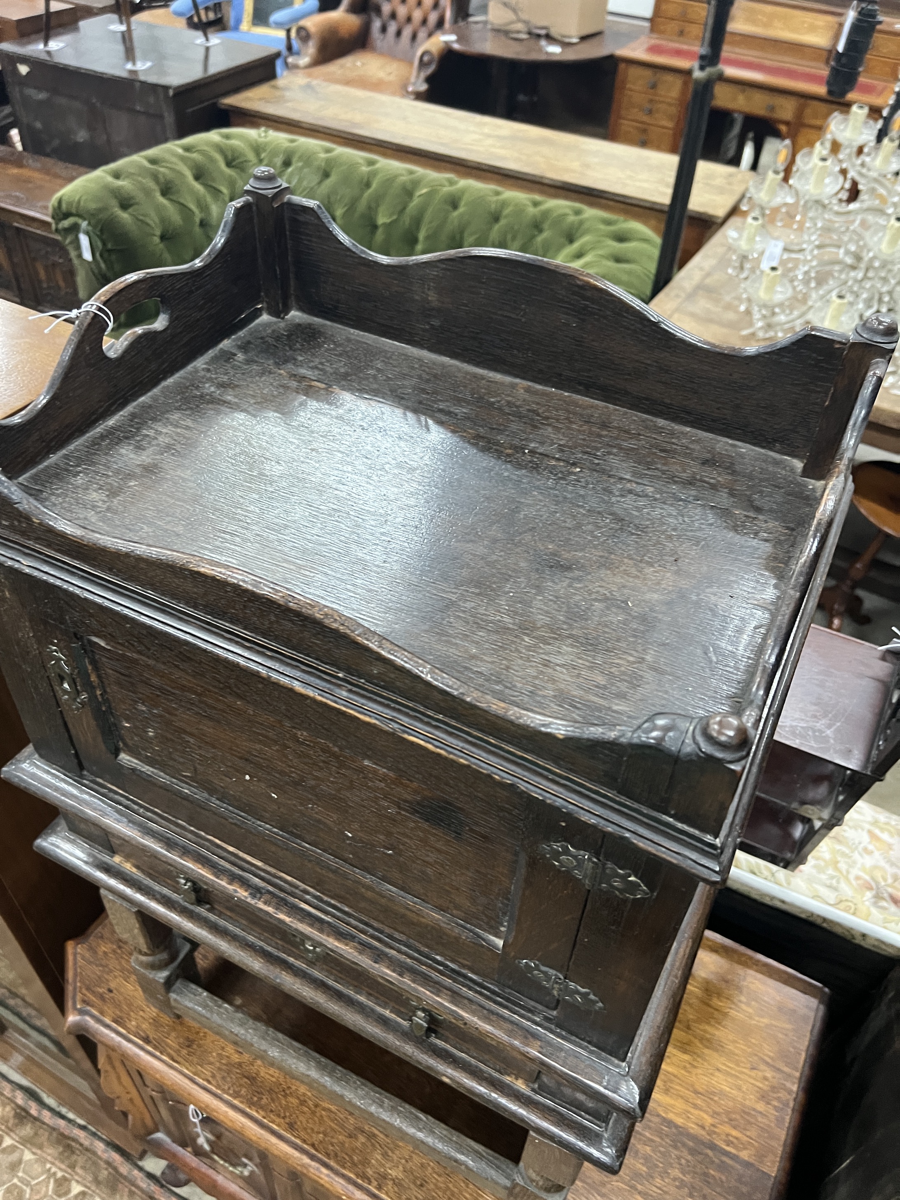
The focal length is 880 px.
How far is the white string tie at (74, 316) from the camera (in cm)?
72.6
